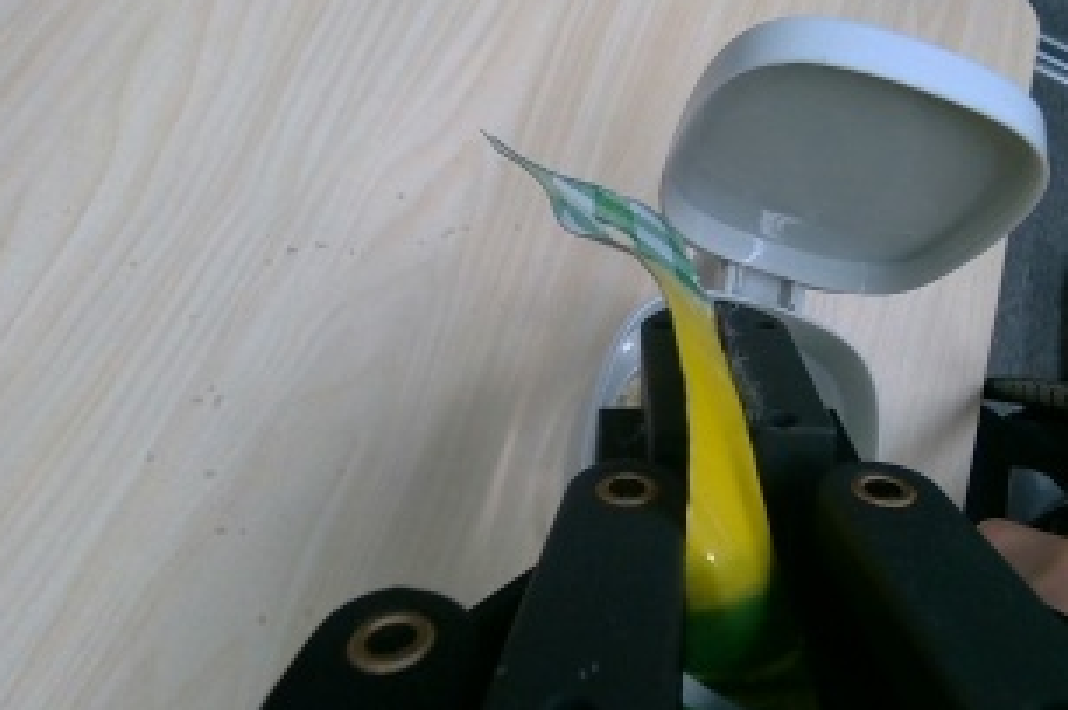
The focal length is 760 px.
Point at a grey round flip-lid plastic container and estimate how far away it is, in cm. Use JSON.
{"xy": [856, 173], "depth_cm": 17.2}
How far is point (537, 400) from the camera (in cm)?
28.6
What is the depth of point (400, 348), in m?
0.282
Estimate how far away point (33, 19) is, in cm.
29.4
